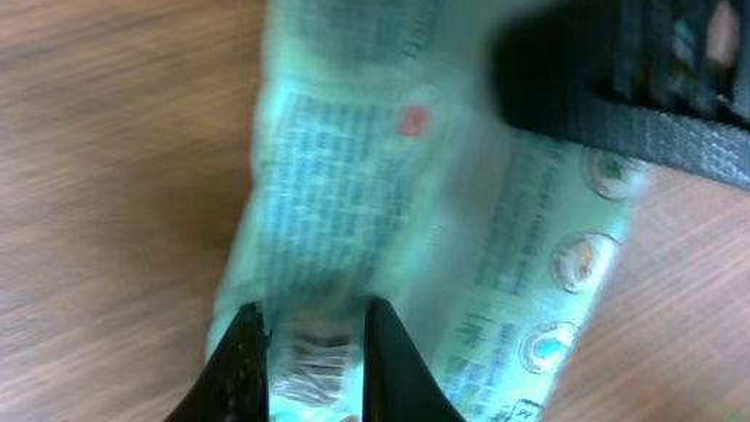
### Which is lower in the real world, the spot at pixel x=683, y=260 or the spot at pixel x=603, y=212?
the spot at pixel x=683, y=260

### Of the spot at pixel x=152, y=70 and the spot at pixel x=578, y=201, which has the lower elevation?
the spot at pixel x=152, y=70

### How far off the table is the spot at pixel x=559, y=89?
around 3.5 cm

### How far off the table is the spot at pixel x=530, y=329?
around 2.5 cm

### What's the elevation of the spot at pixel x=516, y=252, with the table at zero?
around 2.1 cm

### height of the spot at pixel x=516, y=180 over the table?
around 1.8 cm

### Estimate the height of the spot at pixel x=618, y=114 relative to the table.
around 4.3 cm

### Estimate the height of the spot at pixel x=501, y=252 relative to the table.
around 2.0 cm

